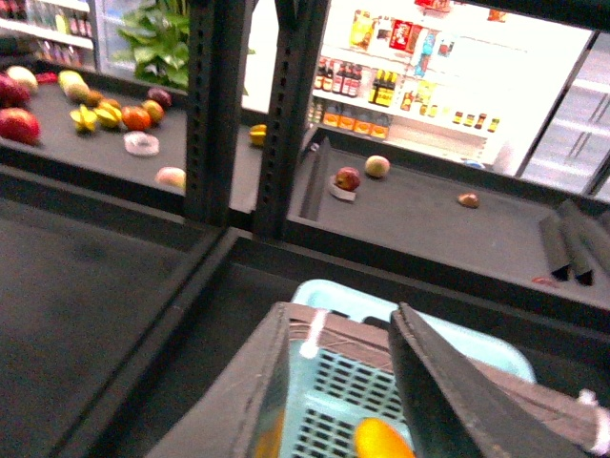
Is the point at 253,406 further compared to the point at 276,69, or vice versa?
the point at 276,69

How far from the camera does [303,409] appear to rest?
520mm

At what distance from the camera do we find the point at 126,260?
73.8cm

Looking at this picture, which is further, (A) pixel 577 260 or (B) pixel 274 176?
(A) pixel 577 260

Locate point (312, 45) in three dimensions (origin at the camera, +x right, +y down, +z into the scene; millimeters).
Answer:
(12, -307, 615)

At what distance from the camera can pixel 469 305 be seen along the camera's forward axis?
731 mm

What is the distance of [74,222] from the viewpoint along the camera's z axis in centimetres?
81.1

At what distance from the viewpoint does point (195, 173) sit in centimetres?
72.8

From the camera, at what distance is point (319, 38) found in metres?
0.62

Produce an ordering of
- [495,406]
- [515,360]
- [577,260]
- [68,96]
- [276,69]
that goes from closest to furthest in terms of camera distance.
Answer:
[495,406] < [515,360] < [276,69] < [577,260] < [68,96]

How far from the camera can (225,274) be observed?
756 millimetres

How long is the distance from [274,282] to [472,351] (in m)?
0.42

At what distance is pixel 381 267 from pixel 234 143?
1.345ft

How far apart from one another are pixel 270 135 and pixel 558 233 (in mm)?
977

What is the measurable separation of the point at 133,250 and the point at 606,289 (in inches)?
46.33

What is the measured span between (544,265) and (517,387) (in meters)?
0.94

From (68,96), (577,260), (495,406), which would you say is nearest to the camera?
(495,406)

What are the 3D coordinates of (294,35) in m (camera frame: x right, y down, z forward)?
(-0.017, -0.313, 0.595)

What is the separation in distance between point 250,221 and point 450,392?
2.615 feet

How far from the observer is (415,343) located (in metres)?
0.08

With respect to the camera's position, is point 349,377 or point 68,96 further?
point 68,96

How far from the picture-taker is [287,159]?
709 mm

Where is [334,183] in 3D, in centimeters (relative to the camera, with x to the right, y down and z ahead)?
(9.1, -15.6, 117.2)
